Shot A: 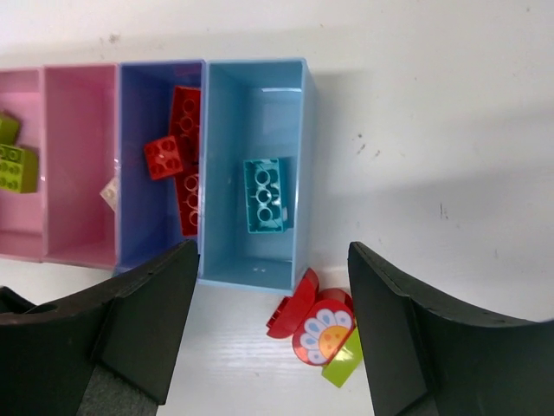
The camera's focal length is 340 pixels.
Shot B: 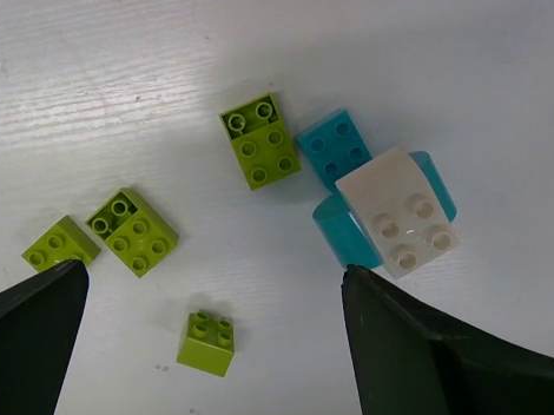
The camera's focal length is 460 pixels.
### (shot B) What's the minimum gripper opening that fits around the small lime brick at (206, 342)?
1.2 inches

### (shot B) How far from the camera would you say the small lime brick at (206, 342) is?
11.0 inches

